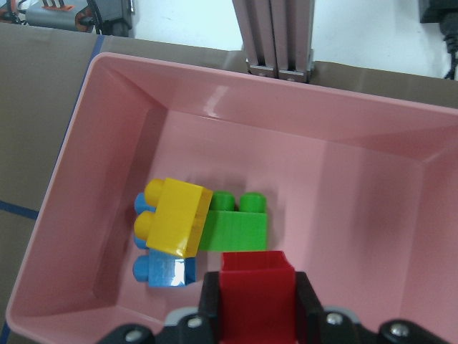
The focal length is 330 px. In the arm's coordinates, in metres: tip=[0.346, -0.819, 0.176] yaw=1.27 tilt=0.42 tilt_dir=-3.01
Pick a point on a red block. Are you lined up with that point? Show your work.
Red block: at (256, 279)
Where the gripper would land: (254, 291)
Offset right in the image ≈ 0.003 m
Offset up in the image ≈ 0.006 m
Image right, in the arm's axes = (cos(yaw), sin(yaw)) = (cos(1.27), sin(1.27)) = (0.296, 0.955)
Image up, in the arm's axes = (-sin(yaw), cos(yaw)) = (-0.955, 0.296)
Move = offset right × image right + offset up × image up = 0.003 × (0.296, 0.955) + 0.006 × (-0.955, 0.296) = (-0.005, 0.005) m
New position = tip + move = (0.346, -0.819) + (-0.005, 0.005) = (0.341, -0.814) m
Length of the move = √((-0.005)² + 0.005²) = 0.007 m
Lined up (within 0.02 m)? 0.007 < 0.02, so yes
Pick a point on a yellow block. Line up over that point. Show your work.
Yellow block: at (170, 231)
Where the gripper would land: (254, 291)
Offset right in the image ≈ -0.085 m
Offset up in the image ≈ 0.041 m
Image right, in the arm's axes = (cos(yaw), sin(yaw)) = (cos(1.27), sin(1.27)) = (0.296, 0.955)
Image up, in the arm's axes = (-sin(yaw), cos(yaw)) = (-0.955, 0.296)
Move = offset right × image right + offset up × image up = -0.085 × (0.296, 0.955) + 0.041 × (-0.955, 0.296) = (-0.064, -0.069) m
New position = tip + move = (0.346, -0.819) + (-0.064, -0.069) = (0.282, -0.888) m
Length of the move = √((-0.064)² + (-0.069)²) = 0.094 m
Lined up before the move (within 0.02 m)? 0.094 ≥ 0.02, so no
